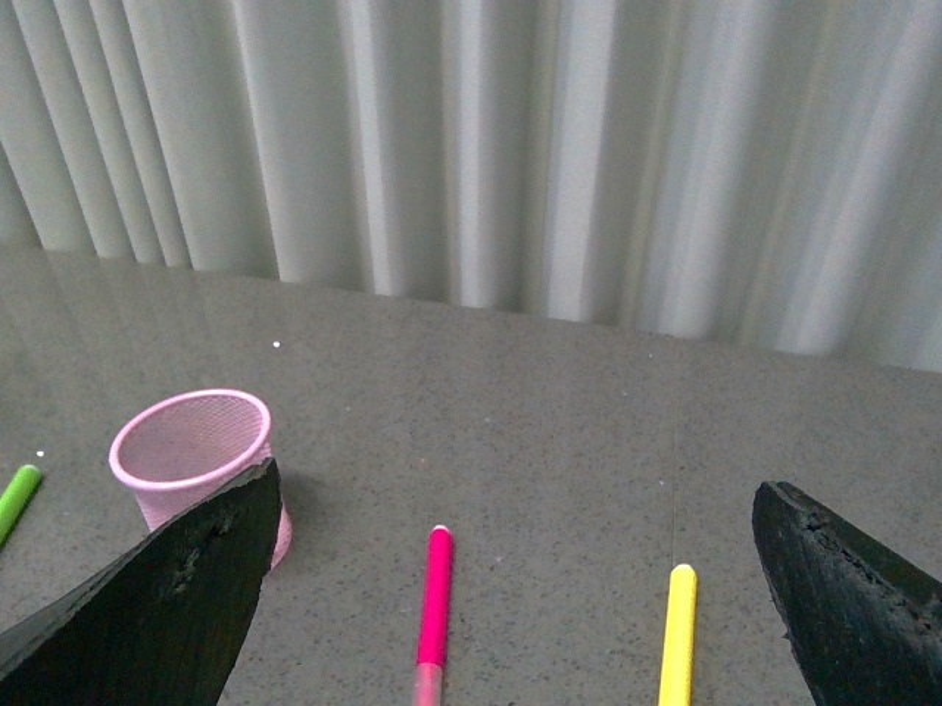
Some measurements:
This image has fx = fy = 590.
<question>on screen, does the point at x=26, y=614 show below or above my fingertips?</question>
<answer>below</answer>
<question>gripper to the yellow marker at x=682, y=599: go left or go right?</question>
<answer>right</answer>
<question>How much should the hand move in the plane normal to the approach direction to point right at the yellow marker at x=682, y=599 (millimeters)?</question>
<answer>118 to the right, 228 down</answer>
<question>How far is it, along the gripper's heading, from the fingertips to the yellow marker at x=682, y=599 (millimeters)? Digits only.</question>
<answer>154</answer>
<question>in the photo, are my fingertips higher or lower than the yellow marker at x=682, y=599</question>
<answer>higher</answer>
